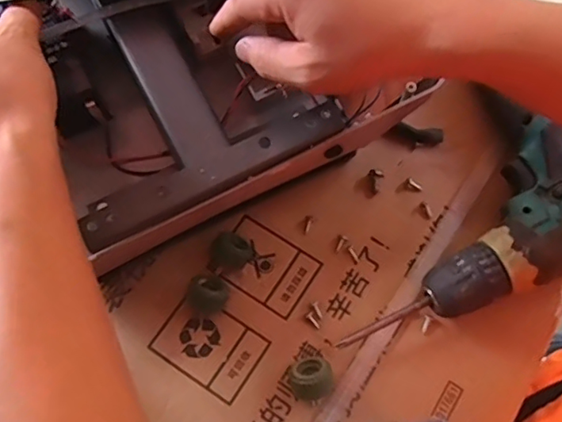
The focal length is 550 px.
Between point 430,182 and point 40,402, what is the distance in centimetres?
30.1

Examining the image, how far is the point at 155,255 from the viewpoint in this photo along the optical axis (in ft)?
1.302

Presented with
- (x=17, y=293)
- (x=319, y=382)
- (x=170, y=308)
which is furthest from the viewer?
(x=170, y=308)

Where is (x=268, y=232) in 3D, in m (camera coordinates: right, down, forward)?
(-0.009, 0.016, 0.405)

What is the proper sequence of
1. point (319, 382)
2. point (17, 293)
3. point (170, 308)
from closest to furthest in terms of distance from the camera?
1. point (17, 293)
2. point (319, 382)
3. point (170, 308)

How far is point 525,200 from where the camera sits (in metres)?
0.368

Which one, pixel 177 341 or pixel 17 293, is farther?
pixel 177 341

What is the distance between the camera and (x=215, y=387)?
36.6cm

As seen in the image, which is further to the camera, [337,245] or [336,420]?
[337,245]

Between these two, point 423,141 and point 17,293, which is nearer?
point 17,293

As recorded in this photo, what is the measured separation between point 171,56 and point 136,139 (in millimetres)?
107

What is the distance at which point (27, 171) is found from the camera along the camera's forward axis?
10.76 inches

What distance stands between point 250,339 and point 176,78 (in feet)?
0.603

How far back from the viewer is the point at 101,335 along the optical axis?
265 millimetres

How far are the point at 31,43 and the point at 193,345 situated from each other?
21.4cm

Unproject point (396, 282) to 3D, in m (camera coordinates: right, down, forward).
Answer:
(0.083, 0.052, 0.390)

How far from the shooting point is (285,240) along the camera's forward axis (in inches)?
15.83

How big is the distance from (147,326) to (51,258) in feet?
0.431

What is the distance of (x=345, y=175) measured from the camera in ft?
1.357

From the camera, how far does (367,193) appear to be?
41.0 centimetres

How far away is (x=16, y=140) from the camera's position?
0.911 feet

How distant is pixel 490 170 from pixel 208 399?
0.866 ft

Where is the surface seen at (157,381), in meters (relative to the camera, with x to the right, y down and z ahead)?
(-0.083, 0.115, 0.369)
